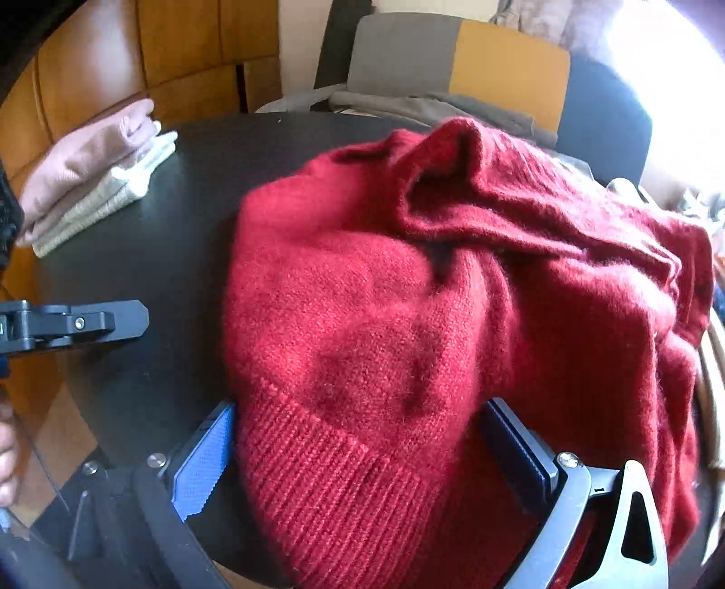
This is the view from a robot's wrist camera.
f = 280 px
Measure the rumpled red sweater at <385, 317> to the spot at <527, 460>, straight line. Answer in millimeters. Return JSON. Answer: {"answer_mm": 76}
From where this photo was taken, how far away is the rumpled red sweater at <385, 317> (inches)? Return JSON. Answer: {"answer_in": 4.4}
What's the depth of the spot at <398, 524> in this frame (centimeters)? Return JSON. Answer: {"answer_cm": 7.3}
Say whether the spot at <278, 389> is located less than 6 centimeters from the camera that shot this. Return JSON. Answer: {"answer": false}
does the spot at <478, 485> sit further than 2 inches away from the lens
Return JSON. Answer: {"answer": true}
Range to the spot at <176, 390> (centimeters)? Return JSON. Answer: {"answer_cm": 12.0}
